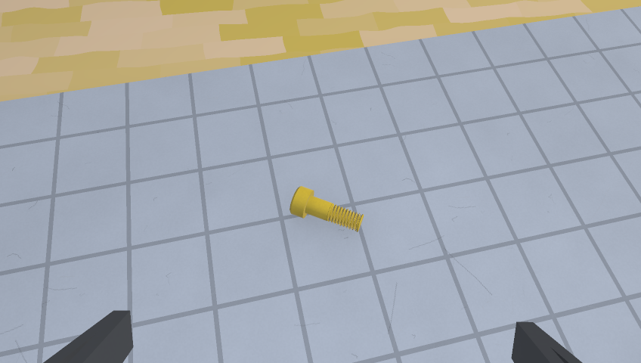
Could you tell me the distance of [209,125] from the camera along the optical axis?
209 mm

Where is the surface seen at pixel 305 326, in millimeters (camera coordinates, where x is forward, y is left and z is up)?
(164, 6, -54)

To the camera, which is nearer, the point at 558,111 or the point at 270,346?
the point at 270,346

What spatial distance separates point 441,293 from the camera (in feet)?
0.561

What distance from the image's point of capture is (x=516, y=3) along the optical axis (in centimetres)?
26.1

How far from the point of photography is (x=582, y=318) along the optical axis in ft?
0.549

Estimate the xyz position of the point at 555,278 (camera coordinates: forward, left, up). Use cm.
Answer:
(17.5, -9.4, -3.9)

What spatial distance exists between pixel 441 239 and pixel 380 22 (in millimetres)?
134

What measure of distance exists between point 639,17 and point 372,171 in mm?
194

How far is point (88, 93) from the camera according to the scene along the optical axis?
8.55 inches

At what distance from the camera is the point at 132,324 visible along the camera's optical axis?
16.3 cm

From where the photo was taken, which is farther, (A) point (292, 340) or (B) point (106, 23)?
(B) point (106, 23)

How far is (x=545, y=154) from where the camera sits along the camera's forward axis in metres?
0.205

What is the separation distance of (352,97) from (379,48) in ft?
0.127

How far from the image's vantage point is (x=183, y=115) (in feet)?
0.695

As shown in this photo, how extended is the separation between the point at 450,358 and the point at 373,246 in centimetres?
5.0

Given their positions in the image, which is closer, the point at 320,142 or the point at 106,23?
the point at 320,142
